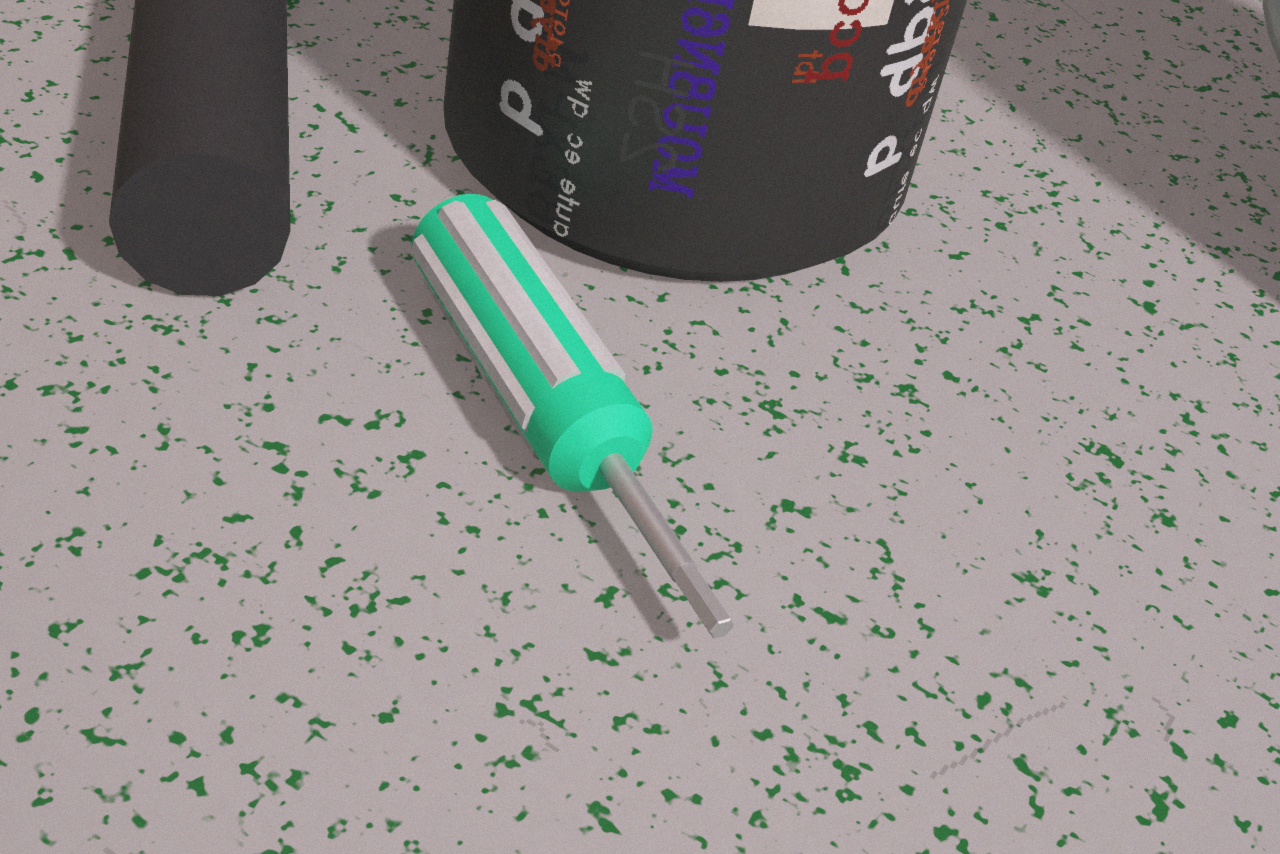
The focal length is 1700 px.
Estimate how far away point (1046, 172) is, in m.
0.319
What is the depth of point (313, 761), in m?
0.192
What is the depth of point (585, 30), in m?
0.245
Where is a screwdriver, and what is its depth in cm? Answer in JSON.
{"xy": [548, 369], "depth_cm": 22.7}
